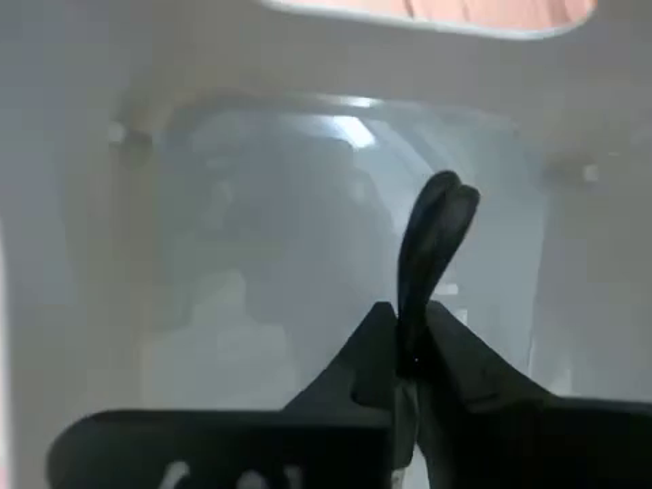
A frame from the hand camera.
Prompt: Give the depth of the spot at pixel (88, 117) relative to the camera. In inches, please.
Response: 5.0 inches

Prompt: Of the two, the spot at pixel (450, 410) and the spot at pixel (424, 35), which one is farther back?
Response: The spot at pixel (424, 35)

Prompt: Where along the depth axis is the spot at pixel (552, 147), counting from the camera (inches)?
Response: 5.4 inches

Prompt: What's the camera depth reading for the spot at pixel (186, 222) (inches)?
Response: 5.0 inches

Prompt: Estimate the real-world distance between the spot at pixel (614, 78) and the spot at pixel (552, 147). In inches, please.
Response: 1.2 inches

Prompt: The spot at pixel (453, 75): more than 10 inches from the lens or not? (Y/N)
Response: N

